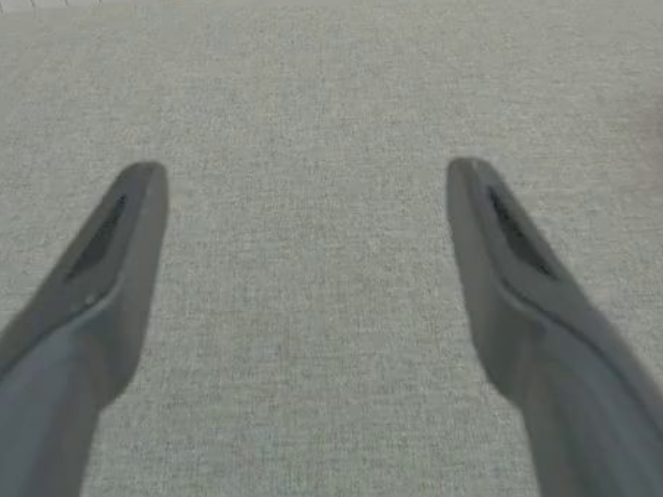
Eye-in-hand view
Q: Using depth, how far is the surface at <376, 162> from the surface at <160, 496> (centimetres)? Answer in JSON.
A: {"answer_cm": 16.0}
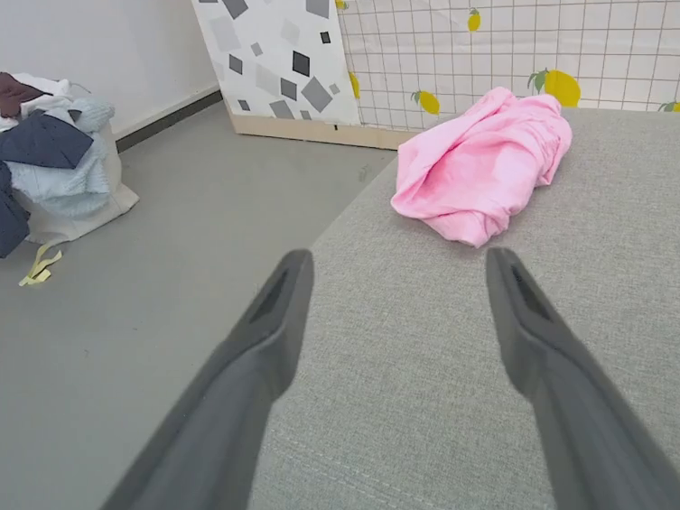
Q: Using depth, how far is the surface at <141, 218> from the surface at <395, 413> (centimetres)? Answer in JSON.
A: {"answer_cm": 121.7}
